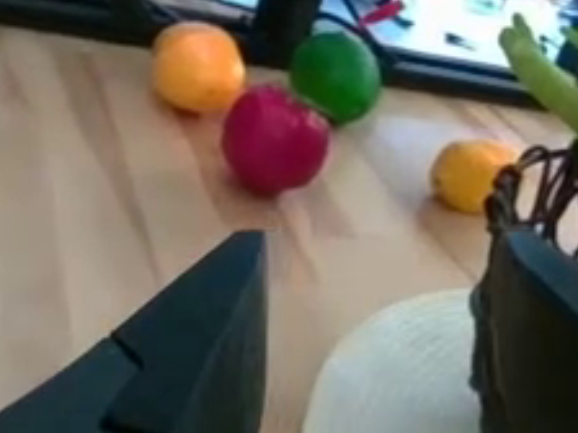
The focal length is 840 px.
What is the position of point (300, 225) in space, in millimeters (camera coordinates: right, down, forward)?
(7, 5, 508)

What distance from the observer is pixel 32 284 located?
391mm

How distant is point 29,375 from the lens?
34.1cm

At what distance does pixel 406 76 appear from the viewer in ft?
2.590

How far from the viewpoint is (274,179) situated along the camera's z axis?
0.515m

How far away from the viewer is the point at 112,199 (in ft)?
1.566

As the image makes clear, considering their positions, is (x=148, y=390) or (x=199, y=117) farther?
(x=199, y=117)

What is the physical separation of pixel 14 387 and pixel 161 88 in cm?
31.5

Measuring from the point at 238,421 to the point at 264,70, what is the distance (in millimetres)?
674

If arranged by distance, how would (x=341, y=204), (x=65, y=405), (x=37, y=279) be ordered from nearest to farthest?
(x=65, y=405)
(x=37, y=279)
(x=341, y=204)

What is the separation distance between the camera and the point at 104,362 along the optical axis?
7.3cm

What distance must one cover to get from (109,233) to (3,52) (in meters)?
0.240

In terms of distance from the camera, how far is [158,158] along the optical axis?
536mm

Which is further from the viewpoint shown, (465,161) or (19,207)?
(465,161)

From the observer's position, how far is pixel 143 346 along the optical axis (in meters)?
0.075

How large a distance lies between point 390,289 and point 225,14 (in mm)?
404

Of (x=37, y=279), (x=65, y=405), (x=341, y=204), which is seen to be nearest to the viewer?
(x=65, y=405)

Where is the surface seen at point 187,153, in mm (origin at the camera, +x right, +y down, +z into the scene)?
(-66, -42, 551)

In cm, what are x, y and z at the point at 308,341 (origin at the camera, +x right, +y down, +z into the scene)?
(1.0, 5.9, 41.2)

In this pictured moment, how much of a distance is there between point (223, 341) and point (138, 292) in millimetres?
339

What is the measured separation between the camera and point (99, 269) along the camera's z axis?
0.417 m

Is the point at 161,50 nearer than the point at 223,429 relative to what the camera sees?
No

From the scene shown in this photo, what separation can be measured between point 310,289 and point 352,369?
0.066 m
